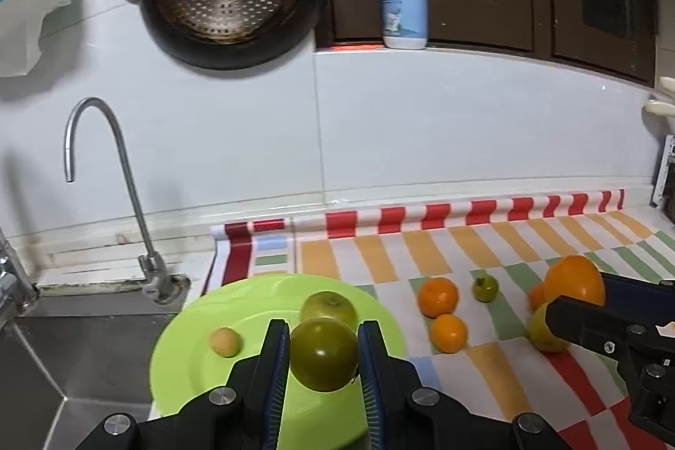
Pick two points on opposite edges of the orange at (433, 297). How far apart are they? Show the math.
Real span ≈ 4.1 cm
Edges: (417, 302), (457, 290)
Span in pixels = √((457 − 417)² + (302 − 290)²) = 42 px
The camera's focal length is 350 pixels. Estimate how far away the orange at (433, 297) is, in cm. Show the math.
Distance = focal length × real span / span in pixels = 350 × 4.1 / 42 = 34.2 cm
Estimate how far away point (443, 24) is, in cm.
43.0
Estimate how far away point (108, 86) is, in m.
0.368
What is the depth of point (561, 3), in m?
0.398
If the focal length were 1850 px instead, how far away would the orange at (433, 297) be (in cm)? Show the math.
Distance = focal length × real span / span in pixels = 1850 × 4.1 / 42 = 180.6 cm
